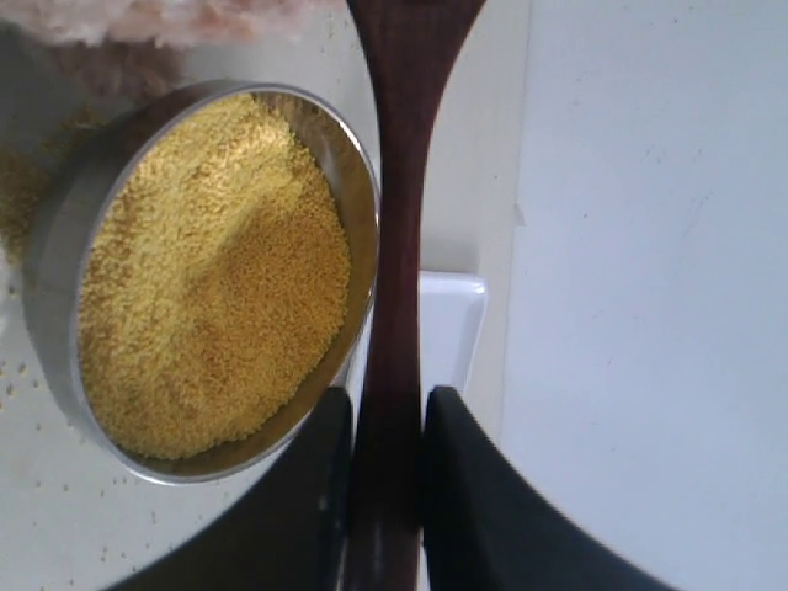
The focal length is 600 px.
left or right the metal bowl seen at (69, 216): Left.
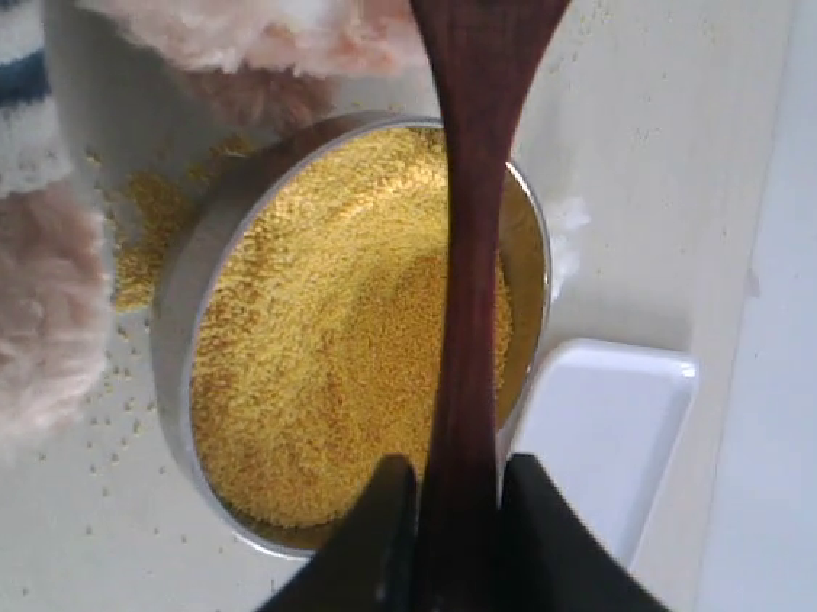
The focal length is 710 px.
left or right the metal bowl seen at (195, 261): Left.
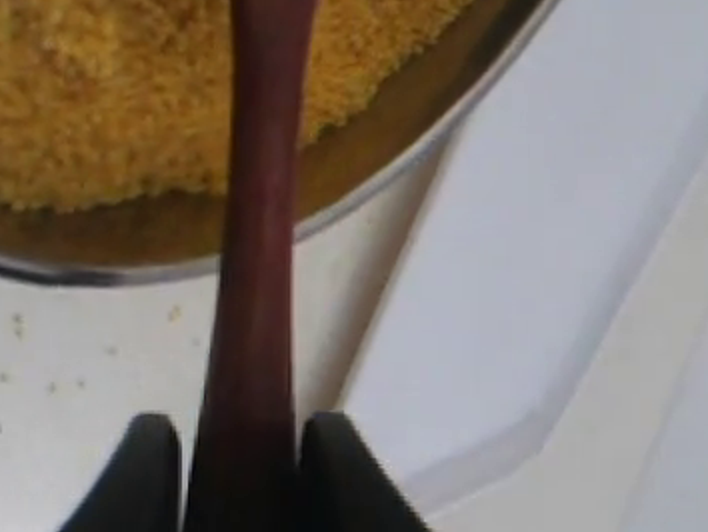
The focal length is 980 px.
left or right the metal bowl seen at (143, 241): Left.
